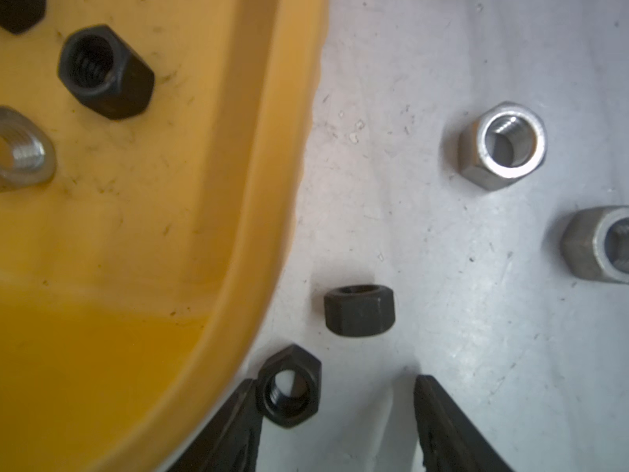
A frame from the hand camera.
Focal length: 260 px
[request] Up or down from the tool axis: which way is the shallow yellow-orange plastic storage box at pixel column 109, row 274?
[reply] Move up.
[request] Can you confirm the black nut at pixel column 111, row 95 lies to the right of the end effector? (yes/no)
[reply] no
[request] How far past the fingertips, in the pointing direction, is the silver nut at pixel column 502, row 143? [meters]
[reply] Still 0.034 m.
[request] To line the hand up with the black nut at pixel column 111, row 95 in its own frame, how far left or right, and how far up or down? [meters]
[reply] To line the gripper up with the black nut at pixel column 111, row 95 in its own frame, it should move 0.068 m left and 0.087 m up.
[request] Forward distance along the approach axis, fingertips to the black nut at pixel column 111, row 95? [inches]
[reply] Estimated 1.2 in.
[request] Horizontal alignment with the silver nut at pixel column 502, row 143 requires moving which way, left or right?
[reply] The answer is right.
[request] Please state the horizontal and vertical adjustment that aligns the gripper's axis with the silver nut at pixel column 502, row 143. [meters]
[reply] It's 0.061 m right and 0.073 m up in the gripper's frame.
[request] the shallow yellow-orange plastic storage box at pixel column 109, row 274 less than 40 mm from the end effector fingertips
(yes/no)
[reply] no
